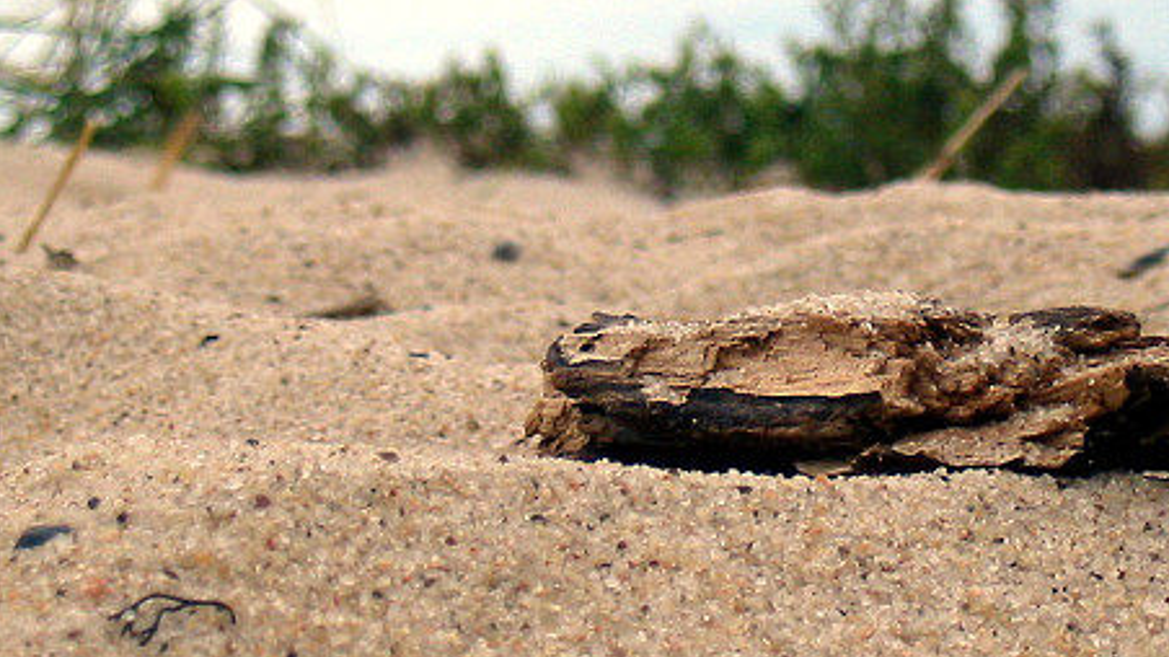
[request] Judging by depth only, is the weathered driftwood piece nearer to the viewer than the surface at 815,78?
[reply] Yep.
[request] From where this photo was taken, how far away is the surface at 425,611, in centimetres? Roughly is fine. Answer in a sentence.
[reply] The range from the camera to the surface at 425,611 is 33 cm.
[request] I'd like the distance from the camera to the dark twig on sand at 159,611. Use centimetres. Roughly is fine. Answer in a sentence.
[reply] The distance between the lens and the dark twig on sand at 159,611 is 33 cm.
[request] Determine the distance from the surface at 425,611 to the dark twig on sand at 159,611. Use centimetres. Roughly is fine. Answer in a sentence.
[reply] Taking depth into account, the surface at 425,611 and the dark twig on sand at 159,611 are 3 cm apart.
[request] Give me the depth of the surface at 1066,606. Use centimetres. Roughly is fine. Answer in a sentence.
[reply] The z-distance from the camera to the surface at 1066,606 is 34 cm.
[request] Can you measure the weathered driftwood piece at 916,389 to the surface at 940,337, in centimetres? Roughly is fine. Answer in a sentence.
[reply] Between the weathered driftwood piece at 916,389 and the surface at 940,337, the distance is 1 cm.
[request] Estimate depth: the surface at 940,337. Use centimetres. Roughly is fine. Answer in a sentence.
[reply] The depth of the surface at 940,337 is 37 cm.
